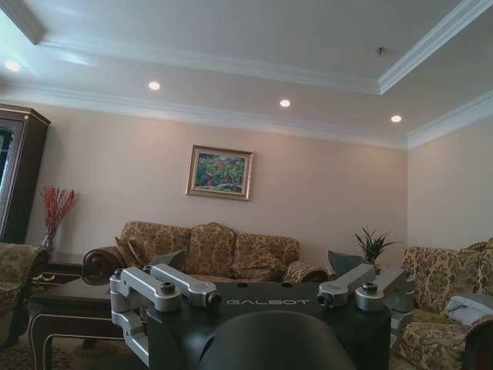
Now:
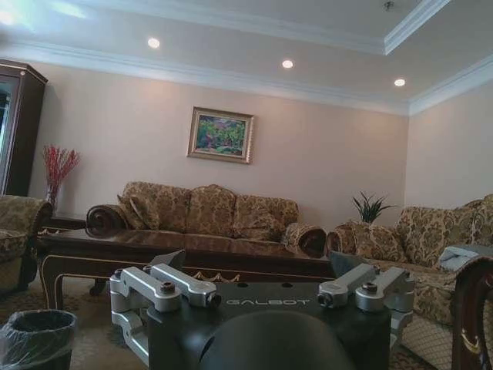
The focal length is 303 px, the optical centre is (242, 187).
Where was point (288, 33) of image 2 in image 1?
[284, 76]
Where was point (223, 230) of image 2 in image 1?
[222, 270]
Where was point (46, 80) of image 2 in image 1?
[49, 122]
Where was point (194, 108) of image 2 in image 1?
[194, 146]
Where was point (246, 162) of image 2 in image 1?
[246, 199]
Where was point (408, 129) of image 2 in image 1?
[407, 163]
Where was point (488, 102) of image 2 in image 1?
[485, 140]
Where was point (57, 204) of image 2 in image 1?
[55, 245]
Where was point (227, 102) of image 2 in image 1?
[226, 140]
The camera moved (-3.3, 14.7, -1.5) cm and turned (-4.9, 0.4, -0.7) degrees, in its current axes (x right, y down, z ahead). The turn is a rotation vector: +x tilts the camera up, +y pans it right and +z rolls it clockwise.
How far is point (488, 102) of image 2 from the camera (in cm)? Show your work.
Match in image 1: (485, 140)
Lens distortion: small
Without the rotation = (485, 140) rotated by (4.9, -0.4, 0.7) degrees = (486, 116)
Parallax in y = 116 - 102 = 14 px
Pixels from centre = 116 - 187 = -71 px
Depth = (focal length · move down - pixels from centre · move ahead) / parallax = (303 · 14.7 - (-71) · (-1.5)) / 14 = (4454.1 - 106.5) / 14 = 4347.6 / 14 = 310.5 cm
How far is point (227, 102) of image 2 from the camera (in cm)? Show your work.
Match in image 1: (226, 140)
Lens distortion: small
Without the rotation = (226, 140) rotated by (4.9, -0.4, 0.7) degrees = (224, 113)
Parallax in y = 113 - 102 = 11 px
Pixels from centre = 113 - 187 = -74 px
Depth = (focal length · move down - pixels from centre · move ahead) / parallax = (303 · 14.7 - (-74) · (-1.5)) / 11 = (4454.1 - 111) / 11 = 4343.1 / 11 = 394.8 cm
